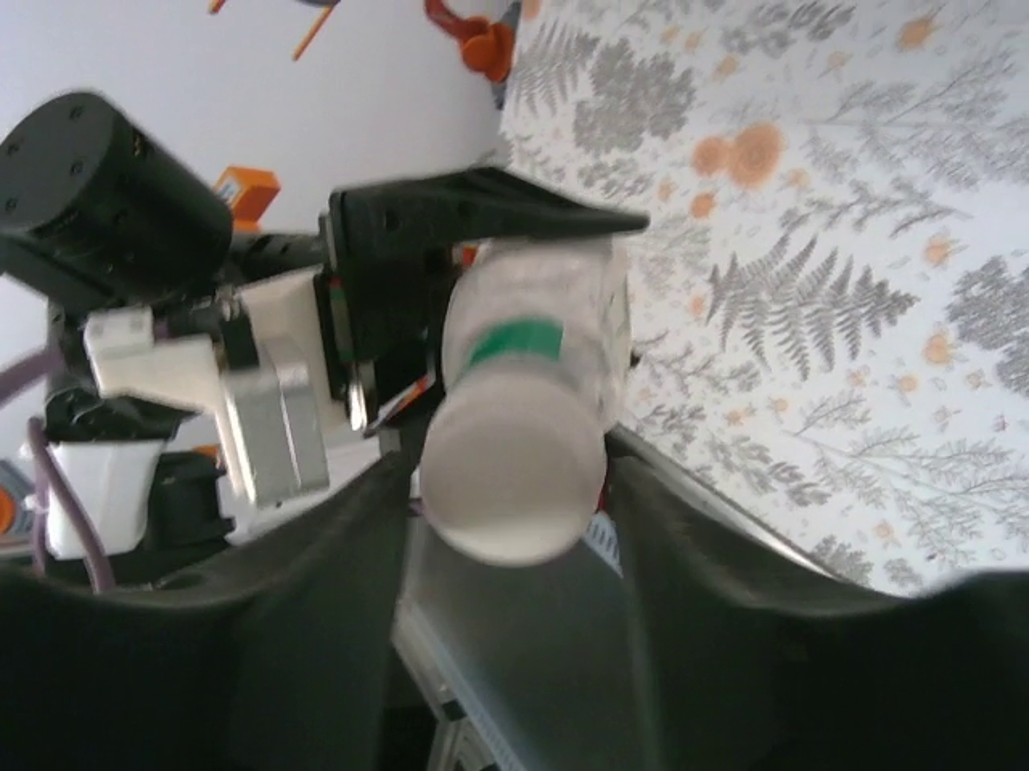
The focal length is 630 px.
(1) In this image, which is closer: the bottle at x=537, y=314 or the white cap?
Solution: white cap
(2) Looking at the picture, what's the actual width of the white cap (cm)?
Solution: 3.8
